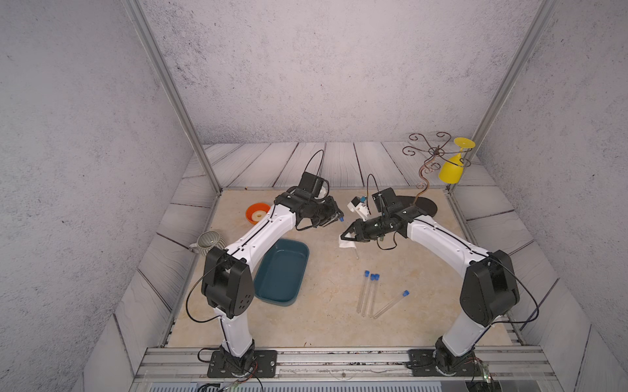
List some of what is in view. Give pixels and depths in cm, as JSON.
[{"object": "black metal cup stand", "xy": [435, 154], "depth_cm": 92.0}, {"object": "aluminium front rail", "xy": [498, 363], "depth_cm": 75.8}, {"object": "yellow plastic goblet", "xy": [450, 171], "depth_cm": 98.8}, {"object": "teal plastic tray", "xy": [280, 275], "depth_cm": 94.0}]
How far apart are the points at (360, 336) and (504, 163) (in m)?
0.810
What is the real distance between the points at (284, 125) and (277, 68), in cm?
21.6
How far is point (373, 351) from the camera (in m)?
0.779
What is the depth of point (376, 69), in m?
0.862
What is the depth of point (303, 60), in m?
0.838
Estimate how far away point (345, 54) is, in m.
0.825
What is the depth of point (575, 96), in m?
0.657
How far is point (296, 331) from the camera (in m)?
0.814
